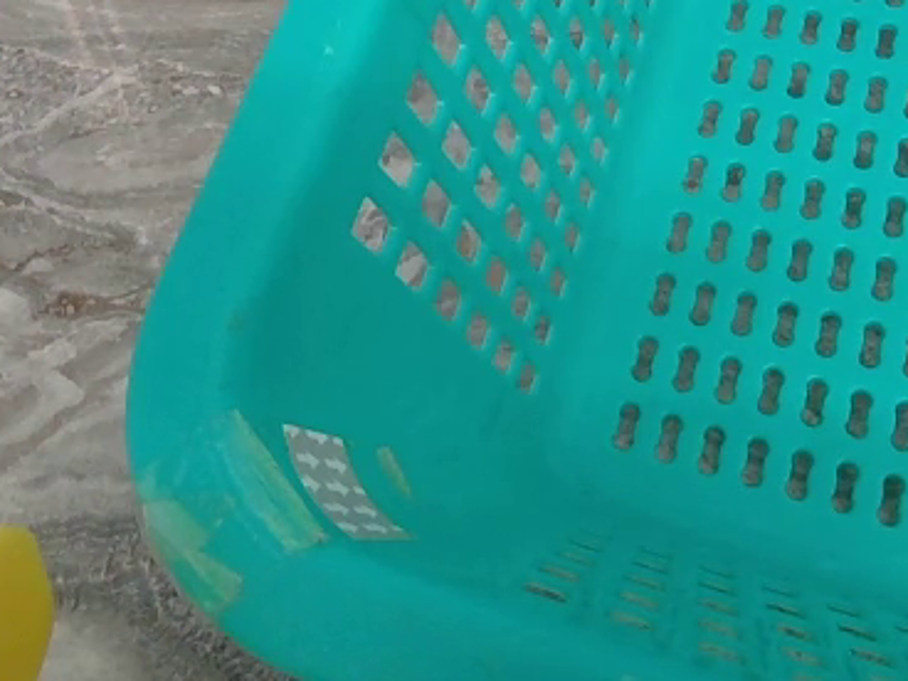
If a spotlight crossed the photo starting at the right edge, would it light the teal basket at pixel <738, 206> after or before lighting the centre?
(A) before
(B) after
(A)

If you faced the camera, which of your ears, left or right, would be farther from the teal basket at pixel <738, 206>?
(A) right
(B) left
(A)

